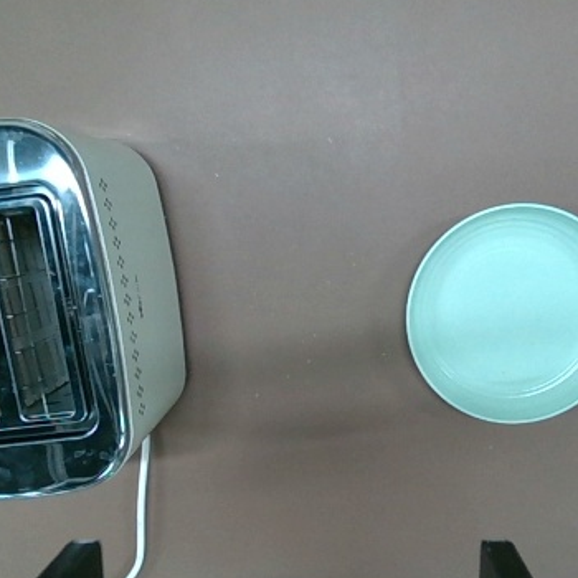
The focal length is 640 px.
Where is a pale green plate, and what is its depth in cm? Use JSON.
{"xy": [517, 309], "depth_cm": 58.5}
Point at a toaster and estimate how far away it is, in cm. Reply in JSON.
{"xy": [52, 213], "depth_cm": 39.9}
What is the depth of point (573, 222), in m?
0.556
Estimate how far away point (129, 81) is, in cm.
56.0
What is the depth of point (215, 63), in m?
0.557
